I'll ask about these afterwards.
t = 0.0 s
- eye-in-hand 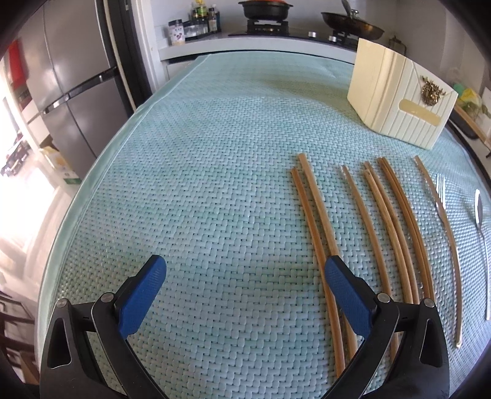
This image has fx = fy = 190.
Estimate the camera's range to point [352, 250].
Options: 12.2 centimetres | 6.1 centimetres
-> 12.2 centimetres
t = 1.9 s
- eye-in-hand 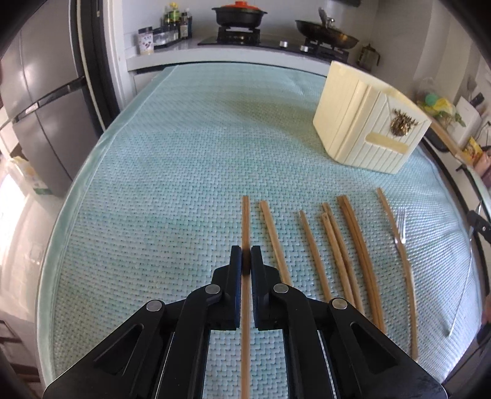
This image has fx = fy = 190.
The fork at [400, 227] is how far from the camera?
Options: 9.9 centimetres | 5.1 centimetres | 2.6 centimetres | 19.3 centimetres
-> 19.3 centimetres
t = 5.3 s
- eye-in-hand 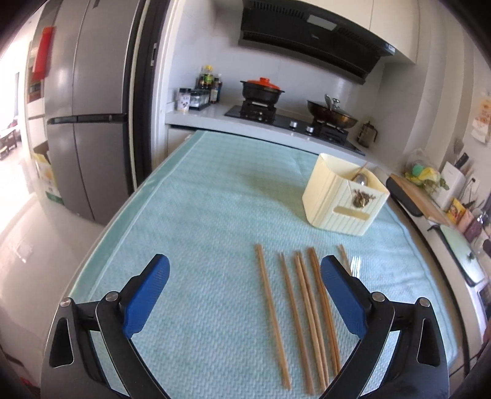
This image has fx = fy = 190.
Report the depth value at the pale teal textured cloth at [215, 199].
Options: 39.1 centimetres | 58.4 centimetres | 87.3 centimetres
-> 39.1 centimetres
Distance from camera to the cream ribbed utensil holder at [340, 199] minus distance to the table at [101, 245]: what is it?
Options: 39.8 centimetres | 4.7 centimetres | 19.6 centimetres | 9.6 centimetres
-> 9.6 centimetres
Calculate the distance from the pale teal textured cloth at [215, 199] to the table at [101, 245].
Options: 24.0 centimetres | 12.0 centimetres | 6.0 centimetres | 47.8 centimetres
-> 24.0 centimetres
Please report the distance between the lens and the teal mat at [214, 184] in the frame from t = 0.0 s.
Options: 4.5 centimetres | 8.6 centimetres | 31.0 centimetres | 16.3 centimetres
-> 16.3 centimetres
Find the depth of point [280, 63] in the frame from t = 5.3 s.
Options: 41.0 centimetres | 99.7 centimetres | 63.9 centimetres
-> 99.7 centimetres
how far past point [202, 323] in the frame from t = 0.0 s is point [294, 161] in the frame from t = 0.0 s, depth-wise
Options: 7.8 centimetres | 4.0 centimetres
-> 7.8 centimetres
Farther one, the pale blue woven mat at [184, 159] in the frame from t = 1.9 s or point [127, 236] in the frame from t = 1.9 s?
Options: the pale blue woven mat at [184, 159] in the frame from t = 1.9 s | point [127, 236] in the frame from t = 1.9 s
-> the pale blue woven mat at [184, 159] in the frame from t = 1.9 s
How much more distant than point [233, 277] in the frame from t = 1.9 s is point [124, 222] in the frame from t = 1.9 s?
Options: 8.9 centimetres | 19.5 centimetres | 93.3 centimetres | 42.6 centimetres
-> 8.9 centimetres
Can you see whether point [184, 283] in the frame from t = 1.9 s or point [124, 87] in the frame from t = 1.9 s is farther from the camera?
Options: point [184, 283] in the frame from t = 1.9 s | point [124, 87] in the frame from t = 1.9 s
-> point [124, 87] in the frame from t = 1.9 s
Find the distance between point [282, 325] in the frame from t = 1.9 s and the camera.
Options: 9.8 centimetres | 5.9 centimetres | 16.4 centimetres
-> 5.9 centimetres
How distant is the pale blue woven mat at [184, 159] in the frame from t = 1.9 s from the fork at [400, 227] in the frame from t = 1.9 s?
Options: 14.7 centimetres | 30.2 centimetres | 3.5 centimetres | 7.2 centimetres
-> 30.2 centimetres
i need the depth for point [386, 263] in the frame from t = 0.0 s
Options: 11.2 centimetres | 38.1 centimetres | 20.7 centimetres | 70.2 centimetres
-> 11.2 centimetres
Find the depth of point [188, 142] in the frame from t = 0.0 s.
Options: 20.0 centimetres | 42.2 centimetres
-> 20.0 centimetres
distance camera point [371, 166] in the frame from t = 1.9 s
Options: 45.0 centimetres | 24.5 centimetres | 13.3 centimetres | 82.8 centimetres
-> 24.5 centimetres
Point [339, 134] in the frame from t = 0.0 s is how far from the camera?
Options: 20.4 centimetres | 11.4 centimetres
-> 20.4 centimetres
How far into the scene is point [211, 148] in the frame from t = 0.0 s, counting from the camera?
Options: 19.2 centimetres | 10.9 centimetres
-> 19.2 centimetres
